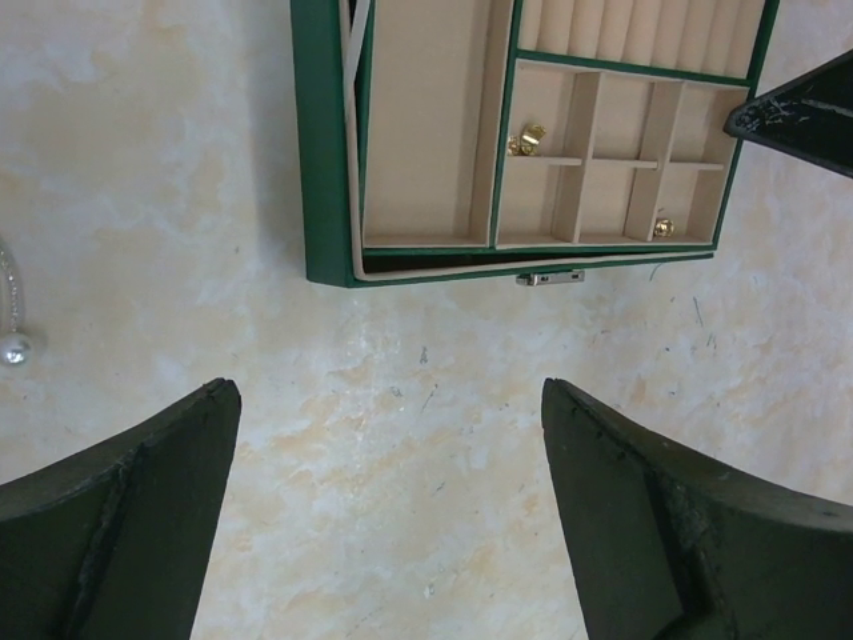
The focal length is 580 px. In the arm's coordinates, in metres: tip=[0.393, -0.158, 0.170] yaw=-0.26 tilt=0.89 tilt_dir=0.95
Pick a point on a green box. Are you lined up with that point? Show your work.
Green box: pixel (327, 147)
Spot straight below the gripper: (267, 342)
Error right in the picture: about 0.017 m
Error up in the picture: about 0.088 m
Picture right, in the arm's axes = (cos(yaw), sin(yaw)) = (cos(-0.26), sin(-0.26)) = (0.966, -0.257)
Picture up, in the arm's axes = (-sin(yaw), cos(yaw)) = (0.257, 0.966)
Move = error right * picture right + error up * picture up = 0.017 * (0.966, -0.257) + 0.088 * (0.257, 0.966) = (0.039, 0.081) m
Goal = tip + move = (0.393, -0.158) + (0.039, 0.081) = (0.432, -0.077) m
Distance to move = sqrt(0.039^2 + 0.081^2) = 0.090 m
Lined up (within 0.02 m)? 0.090 >= 0.02, so no
